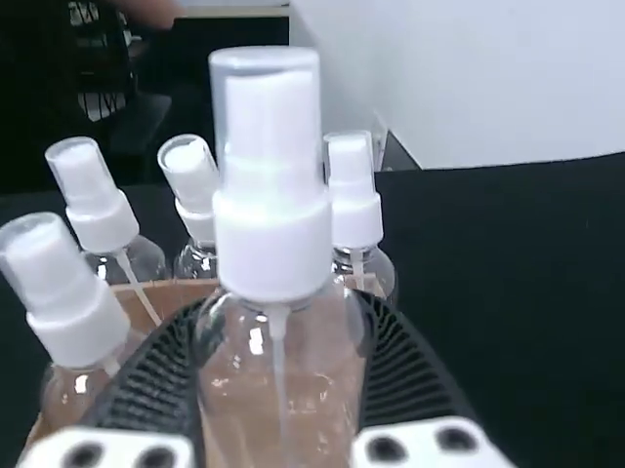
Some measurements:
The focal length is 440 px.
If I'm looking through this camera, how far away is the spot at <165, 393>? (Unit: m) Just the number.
0.091
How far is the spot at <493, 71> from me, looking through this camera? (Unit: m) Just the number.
0.754
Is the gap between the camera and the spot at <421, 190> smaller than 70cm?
yep
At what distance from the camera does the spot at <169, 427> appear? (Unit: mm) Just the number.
84
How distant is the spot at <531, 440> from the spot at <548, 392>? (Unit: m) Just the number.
0.032
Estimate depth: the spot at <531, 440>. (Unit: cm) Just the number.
21.7
